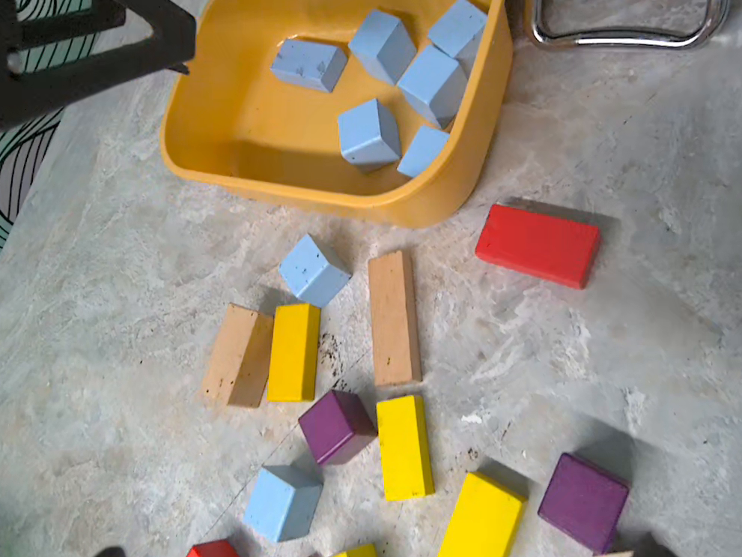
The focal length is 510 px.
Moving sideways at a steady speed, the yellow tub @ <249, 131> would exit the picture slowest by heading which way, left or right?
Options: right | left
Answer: right
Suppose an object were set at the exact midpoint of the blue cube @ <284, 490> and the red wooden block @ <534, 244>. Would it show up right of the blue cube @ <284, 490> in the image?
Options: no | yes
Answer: yes
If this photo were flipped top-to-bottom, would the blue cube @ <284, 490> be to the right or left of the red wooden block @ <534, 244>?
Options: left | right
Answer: left
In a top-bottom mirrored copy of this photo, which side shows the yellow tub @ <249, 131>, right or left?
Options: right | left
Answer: left
